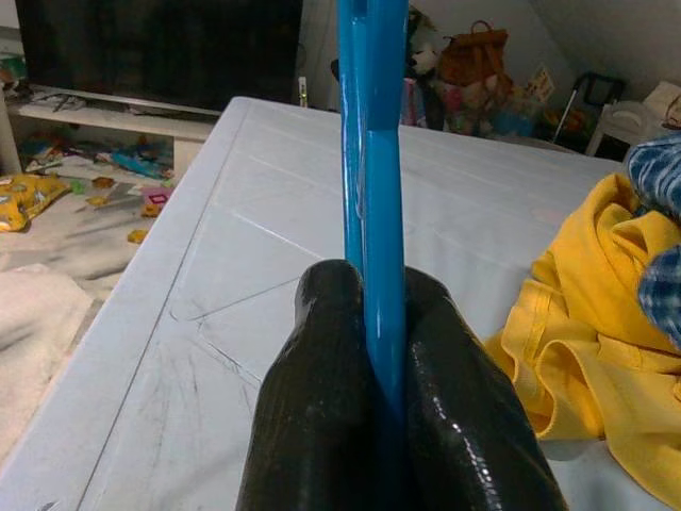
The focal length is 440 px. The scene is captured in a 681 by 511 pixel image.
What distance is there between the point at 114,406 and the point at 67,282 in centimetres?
138.2

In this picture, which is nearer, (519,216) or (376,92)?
(376,92)

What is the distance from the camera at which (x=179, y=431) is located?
0.17m

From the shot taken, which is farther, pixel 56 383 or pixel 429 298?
pixel 56 383

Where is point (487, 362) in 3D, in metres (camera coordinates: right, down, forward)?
(0.021, 0.016, 0.063)

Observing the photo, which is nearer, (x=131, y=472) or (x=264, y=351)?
(x=131, y=472)

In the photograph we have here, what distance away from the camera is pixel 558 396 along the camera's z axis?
19.4cm

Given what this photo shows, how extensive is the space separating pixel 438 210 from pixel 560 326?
0.21 metres

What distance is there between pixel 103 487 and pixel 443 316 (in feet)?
0.45

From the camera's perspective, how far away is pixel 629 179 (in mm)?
302

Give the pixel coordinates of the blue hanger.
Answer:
(374, 193)

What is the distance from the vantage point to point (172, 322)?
0.714 ft

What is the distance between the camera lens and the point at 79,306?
1.24 m

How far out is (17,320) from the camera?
45.31 inches

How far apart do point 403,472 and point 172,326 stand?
0.18m

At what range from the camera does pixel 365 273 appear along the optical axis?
70 millimetres

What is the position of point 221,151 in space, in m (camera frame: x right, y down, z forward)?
(-0.131, -0.111, 0.466)

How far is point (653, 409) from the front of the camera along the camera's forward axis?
19.7 cm
